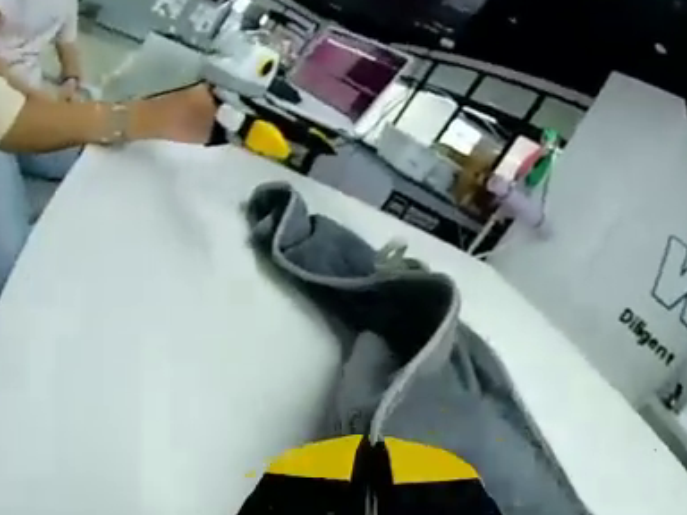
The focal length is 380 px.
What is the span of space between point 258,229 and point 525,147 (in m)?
3.899

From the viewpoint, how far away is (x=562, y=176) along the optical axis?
2506 millimetres

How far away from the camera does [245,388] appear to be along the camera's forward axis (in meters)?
0.216

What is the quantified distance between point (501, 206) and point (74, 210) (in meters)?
2.478

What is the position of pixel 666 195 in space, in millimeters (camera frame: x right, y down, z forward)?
(2251, -456, 1918)

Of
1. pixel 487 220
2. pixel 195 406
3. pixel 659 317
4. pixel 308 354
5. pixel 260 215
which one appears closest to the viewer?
pixel 195 406

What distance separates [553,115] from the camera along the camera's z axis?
3356 millimetres

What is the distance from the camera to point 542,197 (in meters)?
2.376

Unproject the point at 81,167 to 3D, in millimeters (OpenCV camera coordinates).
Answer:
(-271, -94, 314)

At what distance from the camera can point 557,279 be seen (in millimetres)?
2451

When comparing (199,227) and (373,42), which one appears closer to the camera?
(199,227)

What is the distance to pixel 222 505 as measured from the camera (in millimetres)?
140

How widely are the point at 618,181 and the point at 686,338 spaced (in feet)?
4.047

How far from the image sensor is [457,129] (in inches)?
173.06

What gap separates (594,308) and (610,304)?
0.126 metres

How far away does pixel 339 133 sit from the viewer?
32.91 inches

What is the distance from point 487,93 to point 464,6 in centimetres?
404.0

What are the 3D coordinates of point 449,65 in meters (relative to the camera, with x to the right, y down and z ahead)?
(1.464, -2.726, 4.706)

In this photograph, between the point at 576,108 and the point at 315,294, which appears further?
the point at 576,108

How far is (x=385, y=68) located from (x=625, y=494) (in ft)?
3.192

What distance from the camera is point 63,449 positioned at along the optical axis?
114 mm

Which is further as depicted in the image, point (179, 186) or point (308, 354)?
point (179, 186)

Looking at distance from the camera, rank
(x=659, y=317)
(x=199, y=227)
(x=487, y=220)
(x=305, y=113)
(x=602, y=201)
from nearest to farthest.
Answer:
(x=199, y=227) → (x=305, y=113) → (x=659, y=317) → (x=602, y=201) → (x=487, y=220)
